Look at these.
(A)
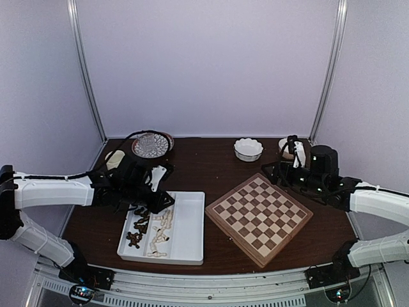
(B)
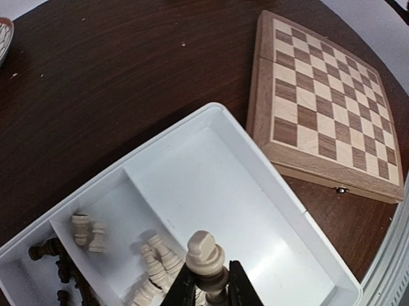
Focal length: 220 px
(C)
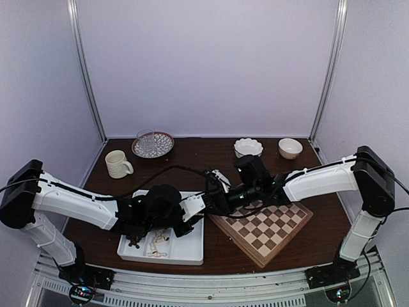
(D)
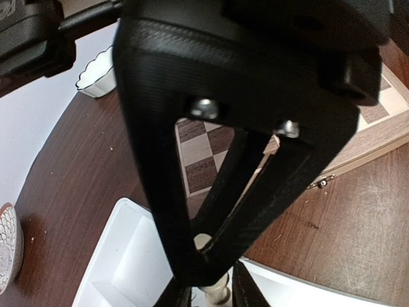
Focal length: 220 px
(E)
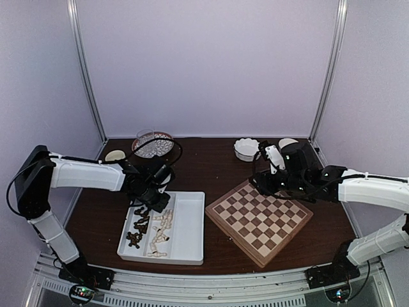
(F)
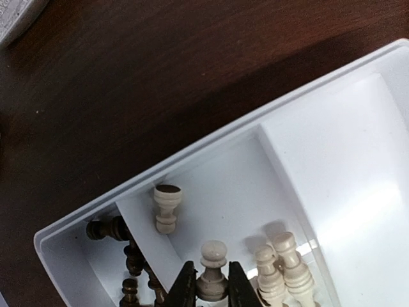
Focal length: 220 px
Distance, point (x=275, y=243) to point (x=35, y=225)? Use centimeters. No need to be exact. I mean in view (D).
42 cm.

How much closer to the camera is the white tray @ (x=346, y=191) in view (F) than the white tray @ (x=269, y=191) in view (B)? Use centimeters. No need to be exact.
10 cm.

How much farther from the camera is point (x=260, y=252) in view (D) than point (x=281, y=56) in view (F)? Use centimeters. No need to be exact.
5 cm.

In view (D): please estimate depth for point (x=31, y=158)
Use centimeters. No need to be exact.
43 cm.

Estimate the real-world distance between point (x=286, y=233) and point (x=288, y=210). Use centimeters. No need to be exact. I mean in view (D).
2 cm.

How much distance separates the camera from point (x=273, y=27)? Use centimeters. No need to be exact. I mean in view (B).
29 cm.

